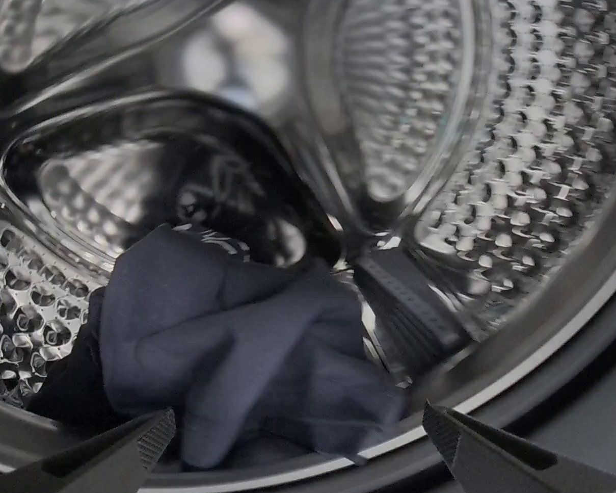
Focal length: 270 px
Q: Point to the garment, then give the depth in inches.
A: x=242, y=346, 4.2 in
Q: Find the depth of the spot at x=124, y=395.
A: 3.8 in.
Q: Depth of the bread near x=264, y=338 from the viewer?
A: No bread visible.
